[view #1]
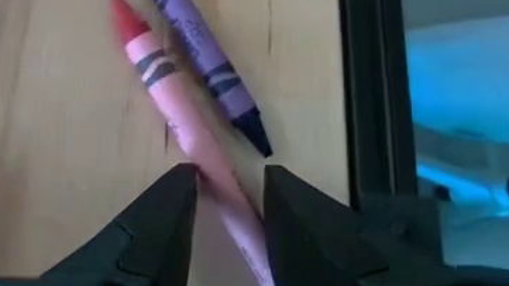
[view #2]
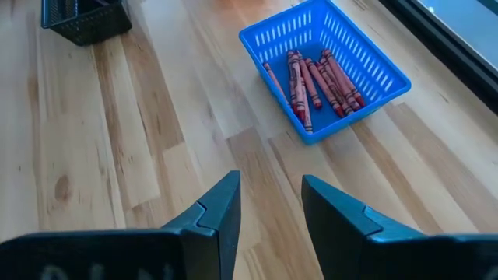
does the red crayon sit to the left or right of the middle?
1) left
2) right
2)
